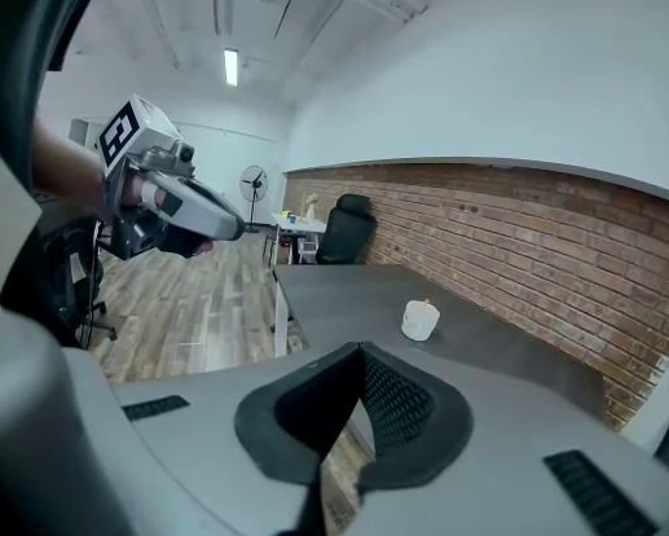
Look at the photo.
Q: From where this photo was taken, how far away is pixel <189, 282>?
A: 1.840 m
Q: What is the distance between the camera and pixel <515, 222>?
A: 0.595 m
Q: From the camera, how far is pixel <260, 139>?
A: 3.518 m
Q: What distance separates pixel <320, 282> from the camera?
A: 0.781 m
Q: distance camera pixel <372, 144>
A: 1.232 m
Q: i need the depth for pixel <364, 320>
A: 0.588 m
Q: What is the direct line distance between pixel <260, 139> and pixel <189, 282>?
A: 3.238 m
